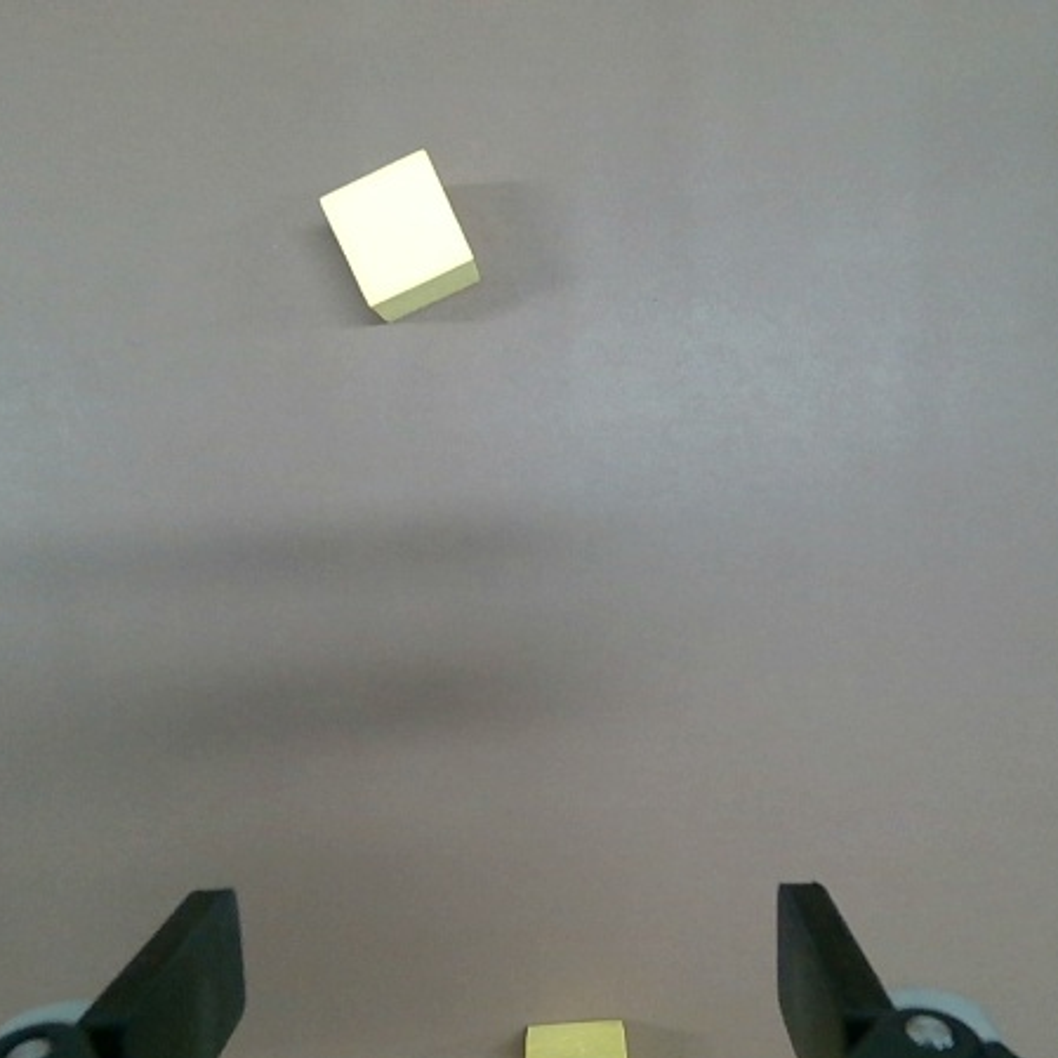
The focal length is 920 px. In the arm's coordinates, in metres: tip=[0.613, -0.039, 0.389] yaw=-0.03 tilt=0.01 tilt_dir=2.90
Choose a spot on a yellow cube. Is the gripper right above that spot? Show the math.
Yellow cube: at (394, 225)
Going straight down, the gripper lands at: (555, 594)
Gap right in the image: about -0.077 m
Gap up in the image: about 0.203 m
Image right, in the arm's axes = (cos(yaw), sin(yaw)) = (cos(-0.03), sin(-0.03)) = (1.000, -0.030)
Image up, in the arm's axes = (-sin(yaw), cos(yaw)) = (0.030, 1.000)
Move = gap right * image right + gap up * image up = -0.077 * (1.000, -0.030) + 0.203 * (0.030, 1.000) = (-0.071, 0.205) m
Goal = tip + move = (0.613, -0.039) + (-0.071, 0.205) = (0.542, 0.166) m
Length of the move = sqrt((-0.071)^2 + 0.205^2) = 0.217 m
Lined up (within 0.02 m)? 0.217 >= 0.02, so no
